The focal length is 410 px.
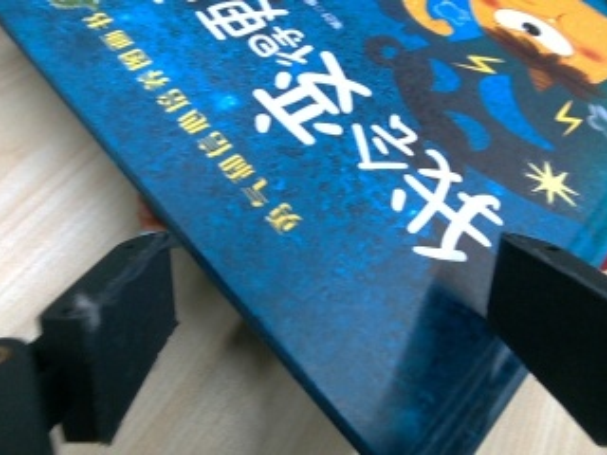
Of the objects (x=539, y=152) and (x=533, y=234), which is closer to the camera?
(x=533, y=234)

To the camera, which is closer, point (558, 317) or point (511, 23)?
point (558, 317)

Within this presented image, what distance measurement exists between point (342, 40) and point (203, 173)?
76mm

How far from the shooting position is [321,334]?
0.277 ft

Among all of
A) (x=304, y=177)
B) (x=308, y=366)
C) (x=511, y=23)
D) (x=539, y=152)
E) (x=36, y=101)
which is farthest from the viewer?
(x=511, y=23)

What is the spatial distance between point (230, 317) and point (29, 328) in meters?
0.058

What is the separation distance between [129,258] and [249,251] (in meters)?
0.025

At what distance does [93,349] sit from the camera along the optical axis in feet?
0.197

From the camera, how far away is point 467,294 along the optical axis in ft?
0.314

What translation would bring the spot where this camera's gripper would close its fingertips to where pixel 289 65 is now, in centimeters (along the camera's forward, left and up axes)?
(1.1, 1.2, 5.6)

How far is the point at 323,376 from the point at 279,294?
0.018 m

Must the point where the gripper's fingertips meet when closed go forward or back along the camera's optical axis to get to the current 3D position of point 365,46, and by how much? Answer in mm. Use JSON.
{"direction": "forward", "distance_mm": 28}

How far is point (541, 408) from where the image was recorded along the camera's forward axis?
144mm

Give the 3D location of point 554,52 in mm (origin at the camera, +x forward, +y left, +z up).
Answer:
(169, -103, 72)

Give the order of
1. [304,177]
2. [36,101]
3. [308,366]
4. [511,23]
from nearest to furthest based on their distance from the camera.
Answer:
[308,366] < [304,177] < [36,101] < [511,23]

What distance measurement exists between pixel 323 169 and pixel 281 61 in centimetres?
4.3

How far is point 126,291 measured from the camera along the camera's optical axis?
2.73 inches

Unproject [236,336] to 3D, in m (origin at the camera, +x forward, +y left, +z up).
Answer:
(0.131, 0.022, -0.035)

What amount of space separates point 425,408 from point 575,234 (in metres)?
0.067

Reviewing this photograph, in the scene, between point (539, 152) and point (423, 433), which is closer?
point (423, 433)

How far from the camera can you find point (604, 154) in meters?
0.137

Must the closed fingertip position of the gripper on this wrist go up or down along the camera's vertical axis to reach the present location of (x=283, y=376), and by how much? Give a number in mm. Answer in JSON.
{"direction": "down", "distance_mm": 40}

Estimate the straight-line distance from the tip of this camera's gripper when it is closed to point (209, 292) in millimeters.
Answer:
47

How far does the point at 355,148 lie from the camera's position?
0.110m

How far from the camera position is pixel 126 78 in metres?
0.105

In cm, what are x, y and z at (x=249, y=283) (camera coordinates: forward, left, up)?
(8.6, 1.1, -1.2)

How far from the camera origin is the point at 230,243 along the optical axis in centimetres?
9.0
